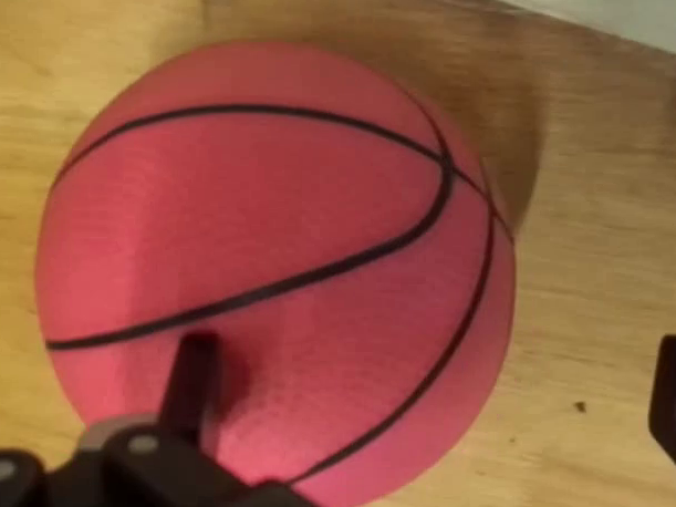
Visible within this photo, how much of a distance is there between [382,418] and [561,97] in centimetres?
11.1

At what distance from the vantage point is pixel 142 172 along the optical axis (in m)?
0.164

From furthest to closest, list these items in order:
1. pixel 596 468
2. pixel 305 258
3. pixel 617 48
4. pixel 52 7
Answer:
pixel 596 468 → pixel 52 7 → pixel 617 48 → pixel 305 258

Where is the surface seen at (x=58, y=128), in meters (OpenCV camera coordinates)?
(-0.096, -0.043, 0.273)

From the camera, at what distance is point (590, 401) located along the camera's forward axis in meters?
0.271

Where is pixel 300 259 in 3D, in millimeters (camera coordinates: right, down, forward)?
(-8, 1, 159)

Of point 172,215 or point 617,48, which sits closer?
point 172,215

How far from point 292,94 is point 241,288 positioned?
4.3cm

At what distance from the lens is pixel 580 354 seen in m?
0.264

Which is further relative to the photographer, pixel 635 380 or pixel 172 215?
pixel 635 380

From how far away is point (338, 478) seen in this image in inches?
6.65

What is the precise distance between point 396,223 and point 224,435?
2.15 inches

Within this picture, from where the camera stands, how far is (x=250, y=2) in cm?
23.5

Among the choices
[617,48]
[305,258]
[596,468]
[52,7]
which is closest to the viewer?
[305,258]

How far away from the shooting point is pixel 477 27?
0.223 m

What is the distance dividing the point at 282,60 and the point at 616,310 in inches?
5.38

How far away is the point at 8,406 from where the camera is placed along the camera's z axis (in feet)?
1.143

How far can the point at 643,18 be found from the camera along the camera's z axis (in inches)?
7.49

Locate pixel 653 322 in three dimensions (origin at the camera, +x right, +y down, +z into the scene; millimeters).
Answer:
(95, 21, 252)

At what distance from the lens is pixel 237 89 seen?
6.71 inches

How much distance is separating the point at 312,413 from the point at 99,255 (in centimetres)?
5.4

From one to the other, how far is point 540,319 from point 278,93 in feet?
0.429

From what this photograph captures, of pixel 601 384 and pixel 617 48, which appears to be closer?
pixel 617 48
